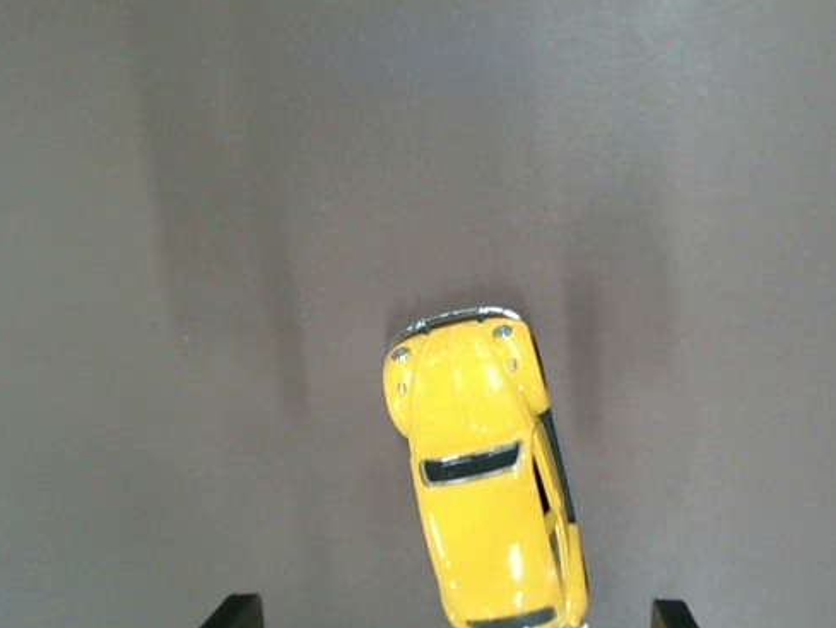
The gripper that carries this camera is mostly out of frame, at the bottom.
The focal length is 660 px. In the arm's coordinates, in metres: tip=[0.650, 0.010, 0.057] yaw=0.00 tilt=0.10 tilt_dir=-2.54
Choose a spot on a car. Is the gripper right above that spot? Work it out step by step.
Car: pixel (482, 497)
Where the gripper would land: (474, 568)
Offset right in the picture ≈ 0.003 m
Offset up in the picture ≈ 0.021 m
Picture right, in the arm's axes = (cos(yaw), sin(yaw)) = (cos(0.00), sin(0.00)) = (1.000, 0.000)
Picture up, in the arm's axes = (-sin(yaw), cos(yaw)) = (0.000, 1.000)
Move = offset right · picture right + offset up · picture up = 0.003 · (1.000, 0.000) + 0.021 · (0.000, 1.000) = (0.003, 0.021) m
Goal = tip + move = (0.650, 0.010) + (0.003, 0.021) = (0.653, 0.031) m
Length of the move = √(0.003² + 0.021²) = 0.021 m
Lined up (within 0.02 m)? 0.021 ≥ 0.02, so no
